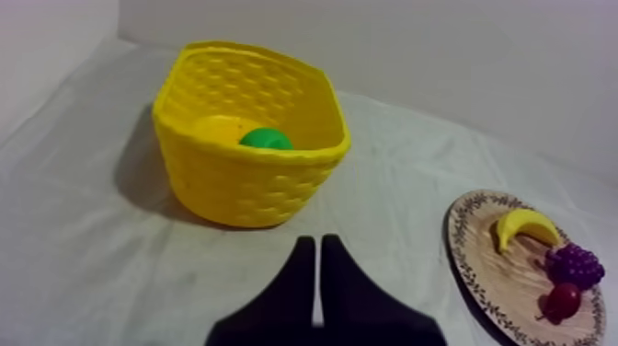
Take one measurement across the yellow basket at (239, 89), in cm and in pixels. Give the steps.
Actual size ≈ 17.6 cm
Edge pixels: (157, 98), (329, 173)
Apparent size = √((329 - 157)² + (173 - 98)²) = 188 px
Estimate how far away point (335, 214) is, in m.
0.42
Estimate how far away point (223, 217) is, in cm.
34.6
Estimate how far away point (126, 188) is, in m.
0.36
